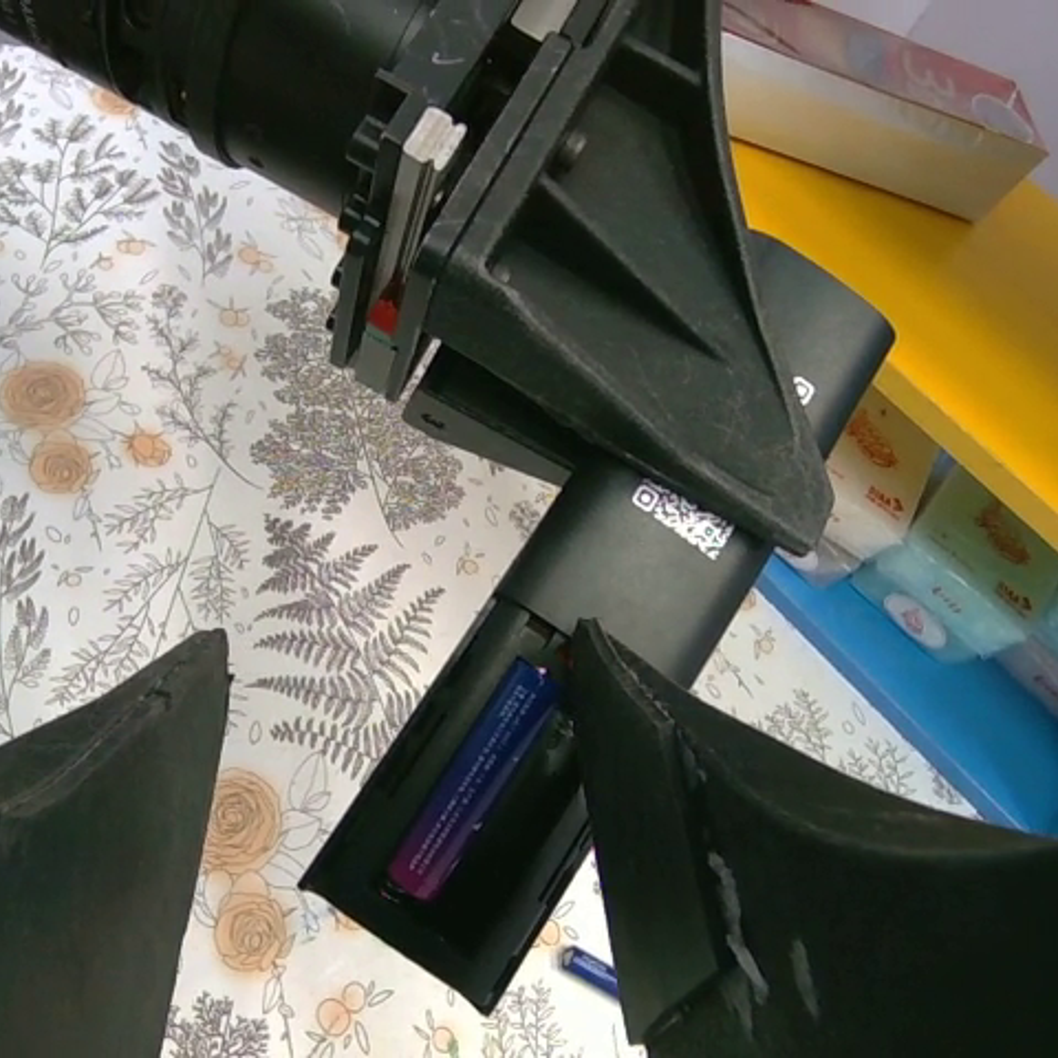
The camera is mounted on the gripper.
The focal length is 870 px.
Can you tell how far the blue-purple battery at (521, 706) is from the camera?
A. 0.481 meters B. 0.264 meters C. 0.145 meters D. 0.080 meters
C. 0.145 meters
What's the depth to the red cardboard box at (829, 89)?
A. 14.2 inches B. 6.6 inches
A. 14.2 inches
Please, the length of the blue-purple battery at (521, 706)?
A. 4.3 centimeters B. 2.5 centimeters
A. 4.3 centimeters
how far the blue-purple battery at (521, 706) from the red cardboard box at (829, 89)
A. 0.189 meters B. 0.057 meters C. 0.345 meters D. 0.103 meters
C. 0.345 meters
